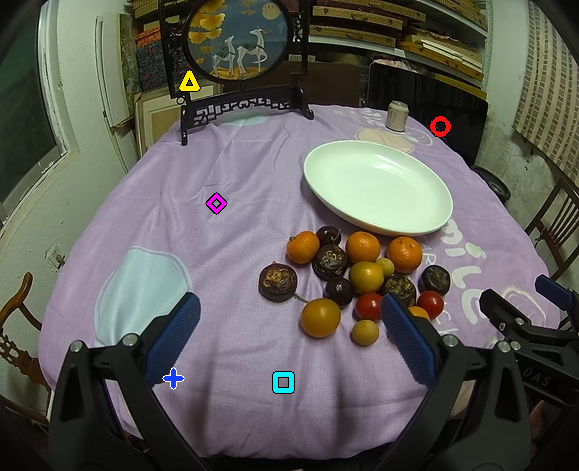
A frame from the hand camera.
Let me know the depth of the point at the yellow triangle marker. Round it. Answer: 100 centimeters
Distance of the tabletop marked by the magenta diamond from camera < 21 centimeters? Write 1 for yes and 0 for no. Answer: 0
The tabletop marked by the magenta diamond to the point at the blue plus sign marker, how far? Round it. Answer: 24 centimeters
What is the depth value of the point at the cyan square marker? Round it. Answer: 15 centimeters
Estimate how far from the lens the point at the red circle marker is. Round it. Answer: 109 centimeters
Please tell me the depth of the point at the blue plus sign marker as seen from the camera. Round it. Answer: 15 centimeters
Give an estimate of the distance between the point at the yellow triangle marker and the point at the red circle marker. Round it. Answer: 159 centimeters
